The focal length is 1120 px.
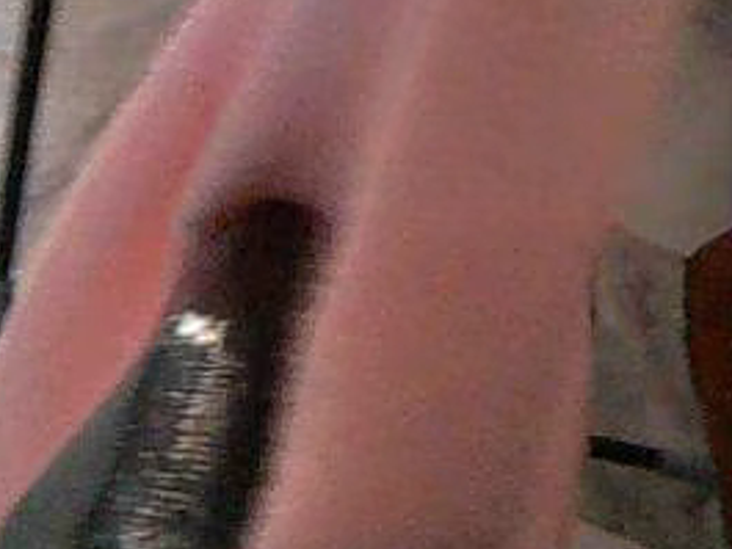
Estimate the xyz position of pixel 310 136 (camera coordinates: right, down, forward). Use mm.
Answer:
(-4, -9, 72)

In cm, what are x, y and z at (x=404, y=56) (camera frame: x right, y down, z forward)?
(0.2, -1.4, 7.1)

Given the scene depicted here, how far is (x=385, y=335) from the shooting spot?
64 mm

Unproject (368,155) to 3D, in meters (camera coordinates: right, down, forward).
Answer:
(0.000, -0.007, 0.070)

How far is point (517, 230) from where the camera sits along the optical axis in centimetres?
6.8

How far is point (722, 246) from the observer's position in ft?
0.303

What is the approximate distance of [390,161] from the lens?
0.225 feet

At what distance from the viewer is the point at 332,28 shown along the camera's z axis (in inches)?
2.92

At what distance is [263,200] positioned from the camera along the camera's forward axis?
7.2 centimetres

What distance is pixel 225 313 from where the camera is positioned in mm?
68

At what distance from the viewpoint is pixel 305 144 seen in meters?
0.073

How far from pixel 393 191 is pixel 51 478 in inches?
1.01

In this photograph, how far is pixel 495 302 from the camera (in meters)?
0.066

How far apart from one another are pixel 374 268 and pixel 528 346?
1.0 centimetres
